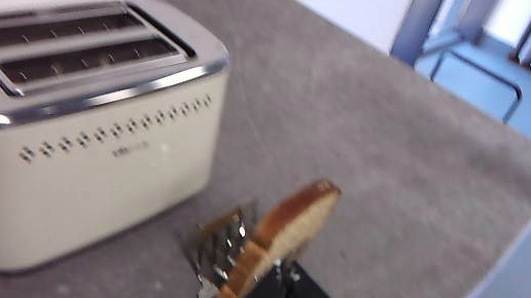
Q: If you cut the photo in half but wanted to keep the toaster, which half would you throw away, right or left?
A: Right
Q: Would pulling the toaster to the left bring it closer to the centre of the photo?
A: No
